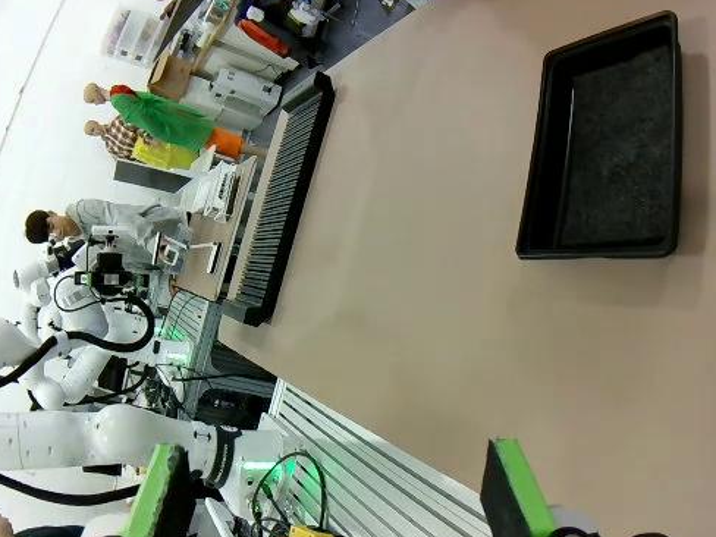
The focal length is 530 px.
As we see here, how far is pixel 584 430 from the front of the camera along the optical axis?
32.9cm

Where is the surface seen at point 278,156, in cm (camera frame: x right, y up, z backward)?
(-16.8, 24.1, -110.3)

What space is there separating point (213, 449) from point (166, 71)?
16.662 ft

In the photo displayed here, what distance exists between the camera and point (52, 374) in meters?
1.803

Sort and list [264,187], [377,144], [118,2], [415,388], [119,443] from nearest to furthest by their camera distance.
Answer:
1. [415,388]
2. [377,144]
3. [119,443]
4. [264,187]
5. [118,2]

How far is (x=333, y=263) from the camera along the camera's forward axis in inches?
29.68

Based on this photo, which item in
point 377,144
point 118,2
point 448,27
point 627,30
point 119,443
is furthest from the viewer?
point 118,2

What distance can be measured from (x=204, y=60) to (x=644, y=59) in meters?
5.471

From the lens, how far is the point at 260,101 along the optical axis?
5320 mm

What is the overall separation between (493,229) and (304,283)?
1.363 ft

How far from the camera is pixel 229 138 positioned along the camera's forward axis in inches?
164.27

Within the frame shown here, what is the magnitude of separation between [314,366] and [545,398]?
40.4 cm

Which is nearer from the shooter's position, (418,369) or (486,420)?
(486,420)

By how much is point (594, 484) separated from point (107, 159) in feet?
18.341

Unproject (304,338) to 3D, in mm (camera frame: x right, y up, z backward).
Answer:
(-79, -103, -776)

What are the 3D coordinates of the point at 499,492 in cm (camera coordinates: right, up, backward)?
(3.5, -5.3, -11.6)

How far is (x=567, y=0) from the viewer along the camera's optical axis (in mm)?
458

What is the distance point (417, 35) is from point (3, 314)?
529.5cm

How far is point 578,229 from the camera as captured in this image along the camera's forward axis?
1.225 ft

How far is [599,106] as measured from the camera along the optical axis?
38.3 centimetres

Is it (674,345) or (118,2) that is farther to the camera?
(118,2)

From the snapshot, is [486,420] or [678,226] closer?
[678,226]

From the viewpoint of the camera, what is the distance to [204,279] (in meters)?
2.160
